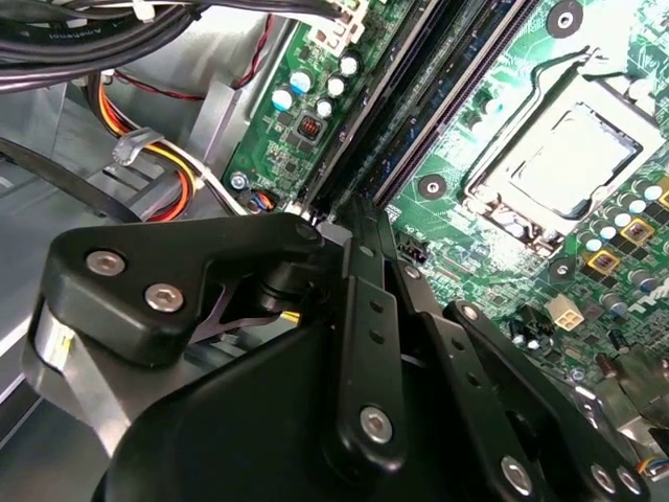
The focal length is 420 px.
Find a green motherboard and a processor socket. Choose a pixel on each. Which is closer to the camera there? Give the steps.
Green motherboard: pixel (477, 264), depth ≈ 19.7 cm
Processor socket: pixel (577, 138), depth ≈ 15.8 cm
Comparison: 15.8 < 19.7
Answer: processor socket
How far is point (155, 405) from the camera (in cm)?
6.1
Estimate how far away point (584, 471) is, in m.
0.076
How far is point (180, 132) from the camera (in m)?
0.191
